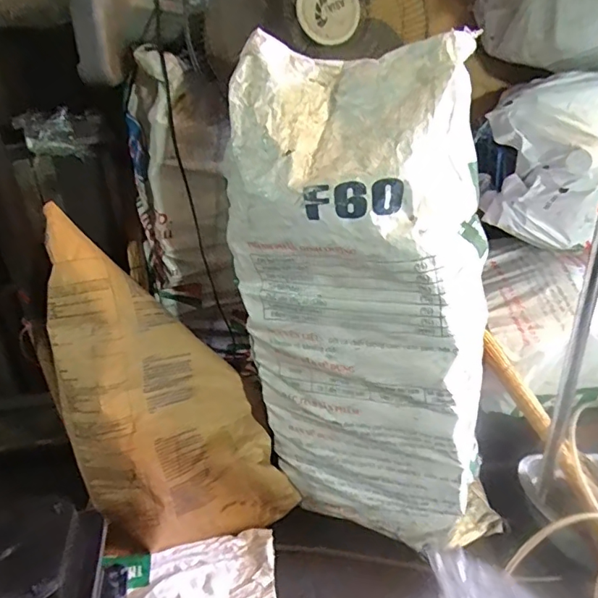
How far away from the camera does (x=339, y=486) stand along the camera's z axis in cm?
98.7

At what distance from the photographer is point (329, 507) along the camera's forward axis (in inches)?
40.10

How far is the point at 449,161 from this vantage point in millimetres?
761

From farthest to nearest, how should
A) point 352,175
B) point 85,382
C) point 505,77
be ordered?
point 505,77
point 85,382
point 352,175

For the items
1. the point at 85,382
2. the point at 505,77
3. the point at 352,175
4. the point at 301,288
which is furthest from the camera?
the point at 505,77

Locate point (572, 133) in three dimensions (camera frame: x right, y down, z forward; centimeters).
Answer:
(50.1, -30.3, 93.1)

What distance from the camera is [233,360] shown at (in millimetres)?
1269

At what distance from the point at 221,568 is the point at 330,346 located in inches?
17.76

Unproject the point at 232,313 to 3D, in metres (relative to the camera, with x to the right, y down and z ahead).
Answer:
(-0.155, 0.035, 1.189)

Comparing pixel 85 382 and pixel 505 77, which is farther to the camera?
pixel 505 77

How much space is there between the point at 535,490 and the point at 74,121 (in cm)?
121.4

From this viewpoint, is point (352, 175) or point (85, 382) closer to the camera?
point (352, 175)

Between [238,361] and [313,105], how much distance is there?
70.8 cm

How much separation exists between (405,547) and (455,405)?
0.357 metres

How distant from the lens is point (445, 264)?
71.2 cm

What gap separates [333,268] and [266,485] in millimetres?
511

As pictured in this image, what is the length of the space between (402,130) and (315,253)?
0.208 meters

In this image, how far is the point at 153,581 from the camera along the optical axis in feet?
2.930

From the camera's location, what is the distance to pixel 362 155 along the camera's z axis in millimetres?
687

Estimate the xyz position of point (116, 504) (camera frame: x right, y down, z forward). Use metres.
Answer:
(-0.338, 0.382, 0.942)

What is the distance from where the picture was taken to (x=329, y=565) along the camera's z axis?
0.978 meters

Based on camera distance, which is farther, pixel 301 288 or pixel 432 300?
pixel 301 288

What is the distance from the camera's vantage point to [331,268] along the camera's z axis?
0.766m
